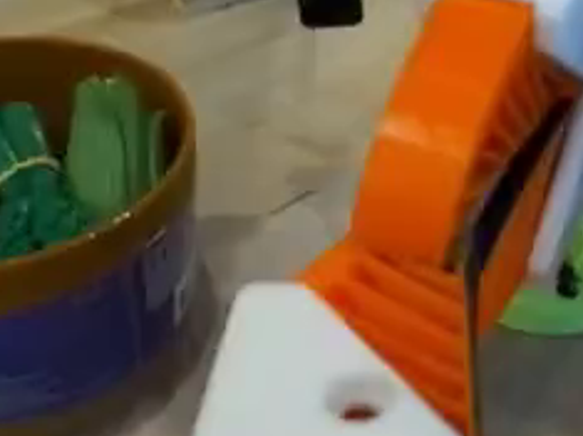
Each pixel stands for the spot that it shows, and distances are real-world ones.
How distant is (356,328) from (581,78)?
104mm

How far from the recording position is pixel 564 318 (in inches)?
14.43

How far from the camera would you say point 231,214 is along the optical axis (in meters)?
0.45

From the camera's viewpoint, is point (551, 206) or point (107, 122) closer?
point (551, 206)

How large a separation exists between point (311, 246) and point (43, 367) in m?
0.15

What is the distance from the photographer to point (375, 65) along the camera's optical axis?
556mm

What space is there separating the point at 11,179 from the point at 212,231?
0.12 meters

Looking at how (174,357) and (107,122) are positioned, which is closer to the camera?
(107,122)

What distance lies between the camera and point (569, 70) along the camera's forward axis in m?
0.19

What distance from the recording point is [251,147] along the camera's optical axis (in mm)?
491

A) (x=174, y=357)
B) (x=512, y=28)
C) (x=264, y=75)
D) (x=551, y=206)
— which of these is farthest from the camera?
(x=264, y=75)

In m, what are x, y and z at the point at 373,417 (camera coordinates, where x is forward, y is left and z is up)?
(0.109, -0.010, -0.024)

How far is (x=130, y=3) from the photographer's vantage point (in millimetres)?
616

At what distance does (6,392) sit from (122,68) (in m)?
0.13

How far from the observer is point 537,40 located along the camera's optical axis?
0.17m

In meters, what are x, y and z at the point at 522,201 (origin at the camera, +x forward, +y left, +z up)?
(0.197, -0.051, 0.003)

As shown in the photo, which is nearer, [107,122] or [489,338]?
[107,122]

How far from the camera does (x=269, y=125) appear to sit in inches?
19.91

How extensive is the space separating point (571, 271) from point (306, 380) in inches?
11.18

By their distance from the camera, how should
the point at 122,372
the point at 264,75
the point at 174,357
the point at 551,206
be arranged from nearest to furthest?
1. the point at 551,206
2. the point at 122,372
3. the point at 174,357
4. the point at 264,75

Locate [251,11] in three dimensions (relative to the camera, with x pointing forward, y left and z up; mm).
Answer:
(610, 25, 137)

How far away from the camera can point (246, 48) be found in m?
0.57

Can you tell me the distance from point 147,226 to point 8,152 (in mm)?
71
